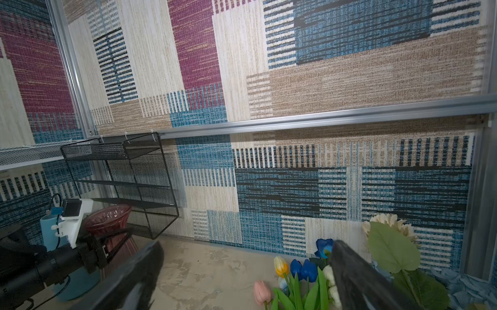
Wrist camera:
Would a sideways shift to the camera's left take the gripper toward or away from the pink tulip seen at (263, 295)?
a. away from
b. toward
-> a.
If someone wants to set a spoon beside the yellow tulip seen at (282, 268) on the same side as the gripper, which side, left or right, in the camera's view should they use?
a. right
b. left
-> b.
